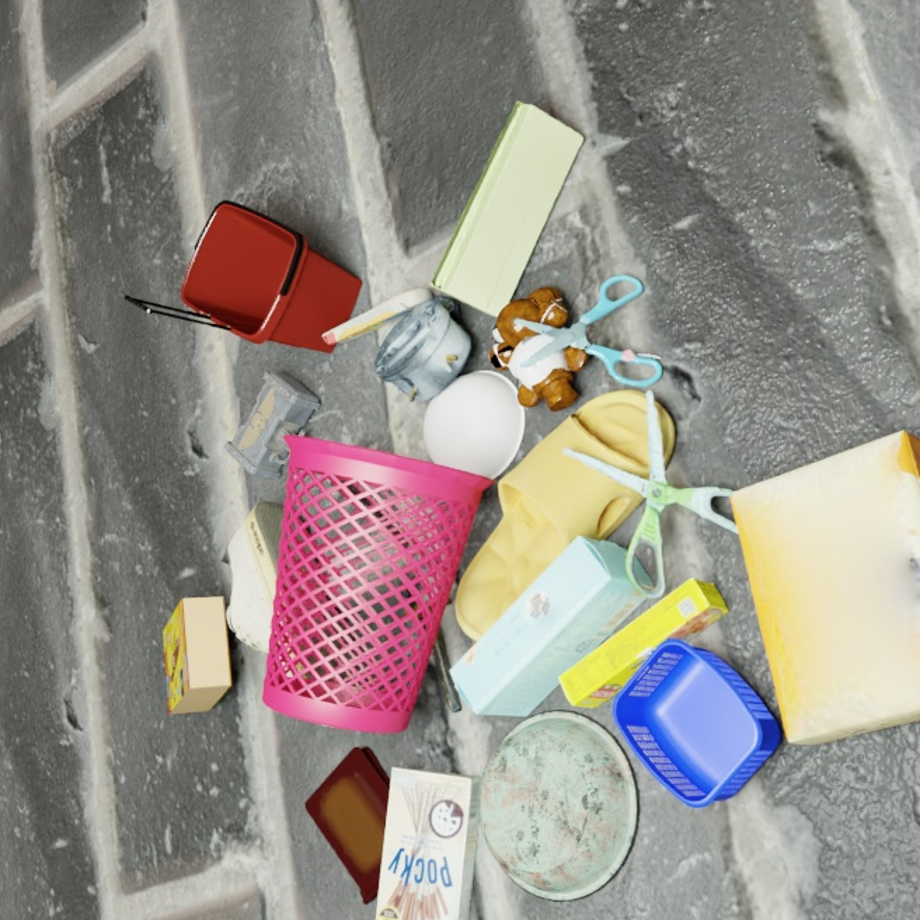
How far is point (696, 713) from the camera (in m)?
0.97
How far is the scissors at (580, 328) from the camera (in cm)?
110.9
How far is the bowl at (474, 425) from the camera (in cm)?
118.6
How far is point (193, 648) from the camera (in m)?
1.27
